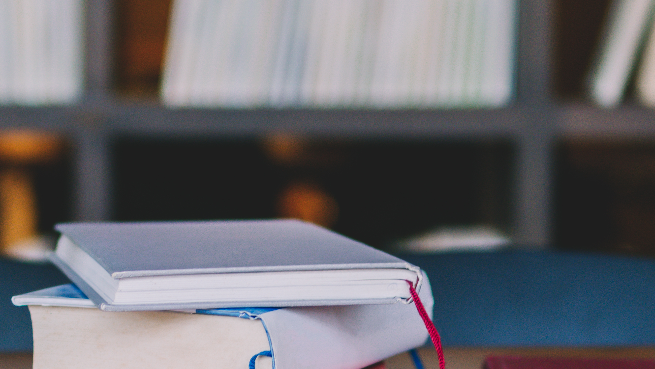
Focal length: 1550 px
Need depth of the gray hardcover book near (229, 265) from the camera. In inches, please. It's roughly 31.6 inches from the lens.
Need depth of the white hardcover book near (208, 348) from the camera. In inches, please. It's roughly 31.4 inches from the lens.
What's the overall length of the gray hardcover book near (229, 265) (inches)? About 7.6 inches.
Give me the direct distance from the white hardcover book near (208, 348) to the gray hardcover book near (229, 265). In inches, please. roughly 1.7 inches
